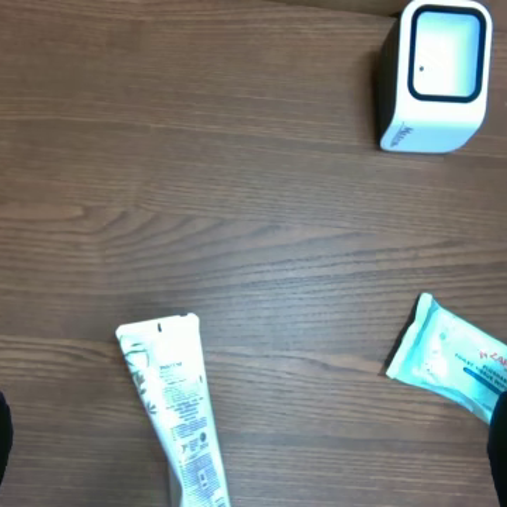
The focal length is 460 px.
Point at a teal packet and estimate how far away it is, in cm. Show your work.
Location: (452, 361)
Endpoints: (446, 396), (478, 328)
Size in the image = √((478 - 446)² + (396 - 328)²) = 75 px
Physical size ≈ 6.8 cm
Depth = focal length × physical size / size in the image = 460 × 6.8 / 75 = 41.7 cm
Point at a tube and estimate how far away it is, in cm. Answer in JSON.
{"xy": [158, 342], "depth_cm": 38.3}
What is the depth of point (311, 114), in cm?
47.5
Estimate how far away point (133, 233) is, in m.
0.431
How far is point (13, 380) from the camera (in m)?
0.392
